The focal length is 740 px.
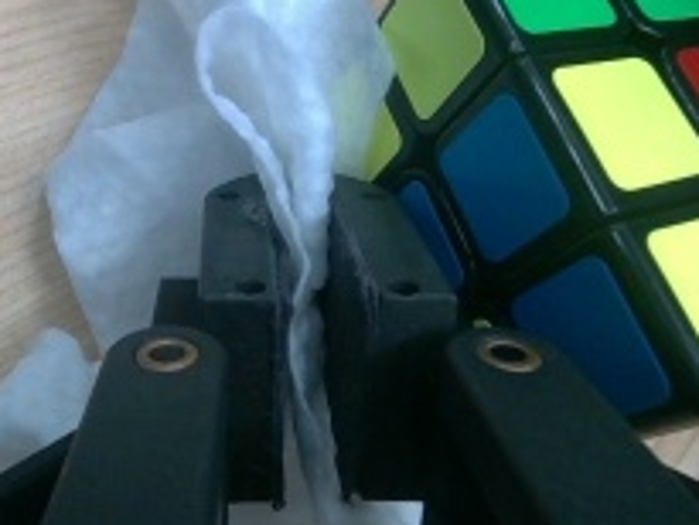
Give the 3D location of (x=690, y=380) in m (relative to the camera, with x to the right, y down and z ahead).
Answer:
(0.028, 0.010, 0.069)

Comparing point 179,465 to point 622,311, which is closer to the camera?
point 179,465

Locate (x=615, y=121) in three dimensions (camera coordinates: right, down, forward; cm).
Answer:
(2.6, -1.4, 7.8)

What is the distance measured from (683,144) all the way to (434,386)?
3.8 cm

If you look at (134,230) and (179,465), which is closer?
(179,465)

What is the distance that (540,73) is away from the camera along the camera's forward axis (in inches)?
3.02

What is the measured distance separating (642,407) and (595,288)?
0.037ft

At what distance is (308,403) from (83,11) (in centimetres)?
8.8

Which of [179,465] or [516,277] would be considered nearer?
[179,465]

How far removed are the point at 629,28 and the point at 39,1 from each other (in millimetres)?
94

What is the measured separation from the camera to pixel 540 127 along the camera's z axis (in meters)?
0.076

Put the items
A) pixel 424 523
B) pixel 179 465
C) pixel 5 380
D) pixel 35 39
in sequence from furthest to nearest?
1. pixel 35 39
2. pixel 5 380
3. pixel 424 523
4. pixel 179 465

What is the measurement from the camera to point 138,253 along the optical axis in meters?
0.085

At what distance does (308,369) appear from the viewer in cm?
7.7

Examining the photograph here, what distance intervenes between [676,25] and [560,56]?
0.019 meters

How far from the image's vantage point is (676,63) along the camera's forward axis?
86mm

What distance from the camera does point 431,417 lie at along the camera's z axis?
0.212 feet

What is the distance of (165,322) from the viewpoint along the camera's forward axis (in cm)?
6.5

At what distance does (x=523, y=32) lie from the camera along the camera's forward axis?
0.078m

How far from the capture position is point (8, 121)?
0.111m

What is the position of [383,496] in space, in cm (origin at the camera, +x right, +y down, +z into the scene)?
(0.3, 2.0, 6.8)

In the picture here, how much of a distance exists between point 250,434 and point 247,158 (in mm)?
32

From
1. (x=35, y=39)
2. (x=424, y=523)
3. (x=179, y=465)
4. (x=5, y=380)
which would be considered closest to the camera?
(x=179, y=465)
